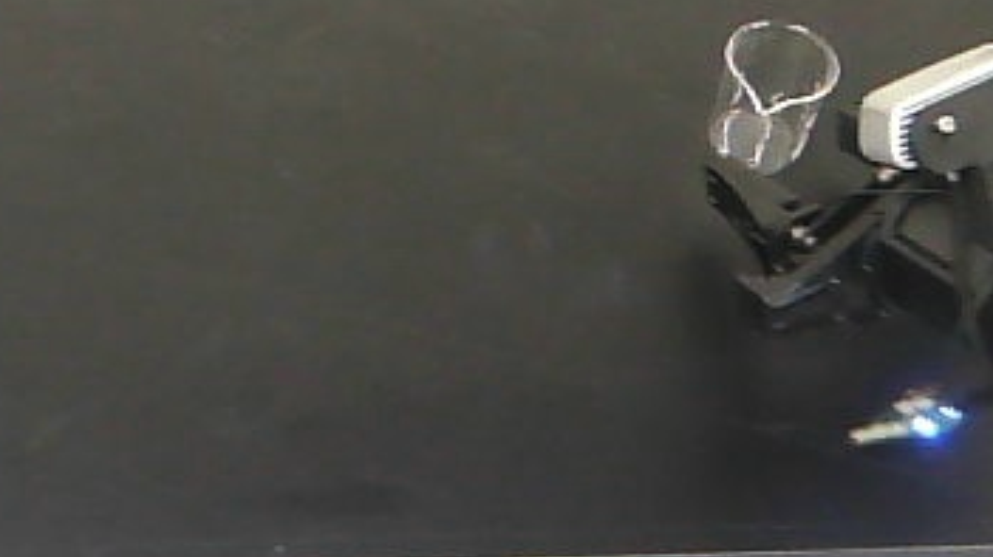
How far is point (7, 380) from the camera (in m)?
0.574
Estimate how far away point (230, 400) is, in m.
0.567
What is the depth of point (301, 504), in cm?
54.0
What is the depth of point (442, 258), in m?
0.614
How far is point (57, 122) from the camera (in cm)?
65.5
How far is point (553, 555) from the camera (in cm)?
52.8
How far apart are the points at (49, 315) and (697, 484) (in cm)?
27.6
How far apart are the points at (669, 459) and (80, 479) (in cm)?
23.3
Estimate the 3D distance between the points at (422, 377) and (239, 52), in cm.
20.1
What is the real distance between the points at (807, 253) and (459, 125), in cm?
18.6
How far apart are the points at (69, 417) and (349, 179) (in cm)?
16.4
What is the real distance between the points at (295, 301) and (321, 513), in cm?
9.6
